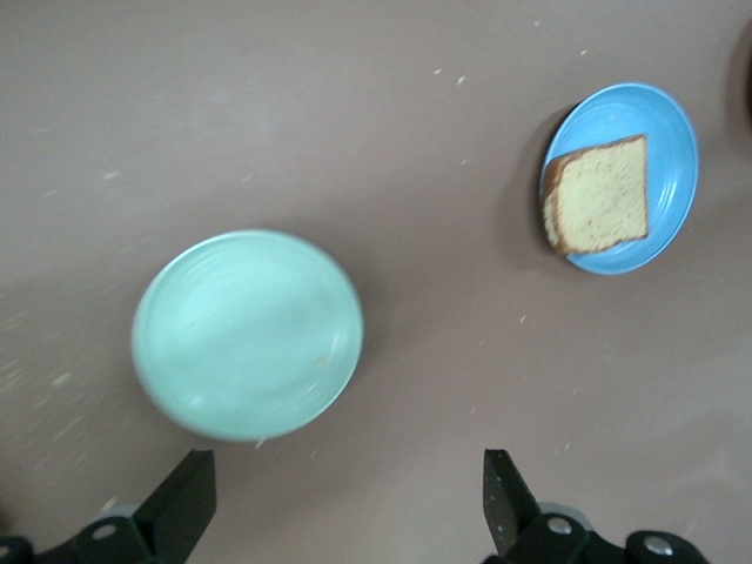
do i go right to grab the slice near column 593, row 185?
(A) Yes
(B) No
(A)

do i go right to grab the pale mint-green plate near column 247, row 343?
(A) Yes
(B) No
(B)

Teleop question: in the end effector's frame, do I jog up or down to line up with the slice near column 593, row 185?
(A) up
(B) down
(A)

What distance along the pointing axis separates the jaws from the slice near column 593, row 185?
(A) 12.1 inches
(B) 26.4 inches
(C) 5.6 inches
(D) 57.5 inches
(A)

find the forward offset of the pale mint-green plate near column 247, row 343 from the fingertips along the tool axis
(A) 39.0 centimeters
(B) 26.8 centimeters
(B)

